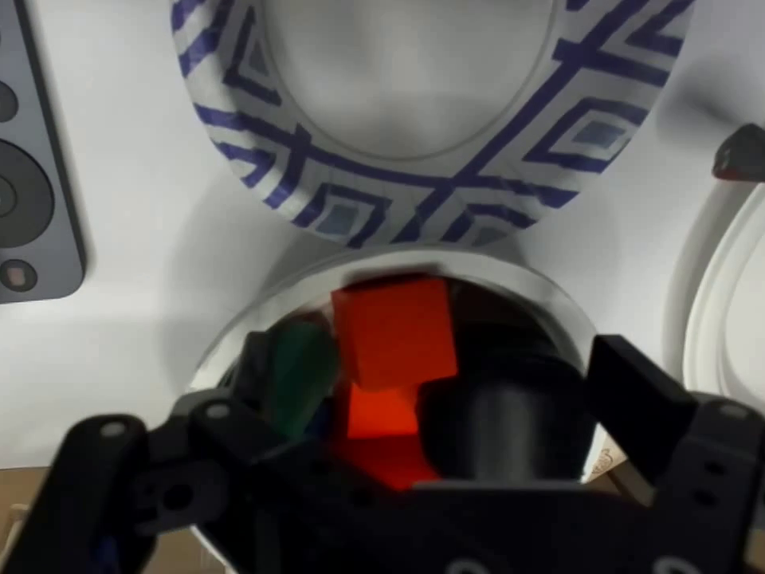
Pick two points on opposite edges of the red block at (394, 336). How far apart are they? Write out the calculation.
Physical span ≈ 3.1 cm
Edges: (387, 281), (401, 386)
Span in the image = √((401 − 387)² + (386 − 281)²) = 106 px
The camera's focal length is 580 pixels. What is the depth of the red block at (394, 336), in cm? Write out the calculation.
Distance = focal length × physical span / span in the image = 580 × 3.1 / 106 = 17.0 cm
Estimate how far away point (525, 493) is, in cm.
9.5
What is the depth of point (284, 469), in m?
0.090
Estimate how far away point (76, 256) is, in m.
0.209
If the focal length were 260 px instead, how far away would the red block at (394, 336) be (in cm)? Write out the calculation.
Distance = focal length × physical span / span in the image = 260 × 3.1 / 106 = 7.6 cm
